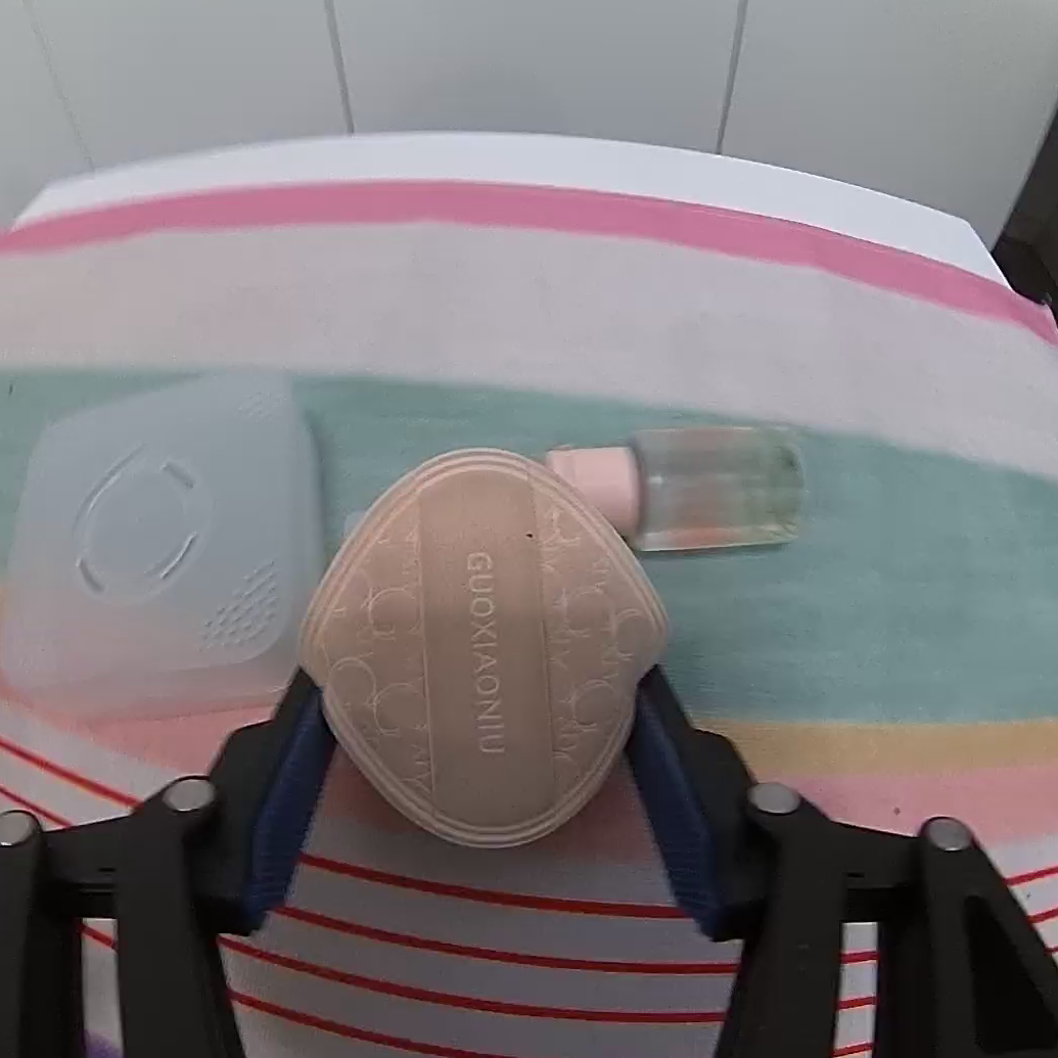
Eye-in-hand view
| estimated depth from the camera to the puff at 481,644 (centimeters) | 10.5 |
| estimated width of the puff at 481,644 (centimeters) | 6.3 |
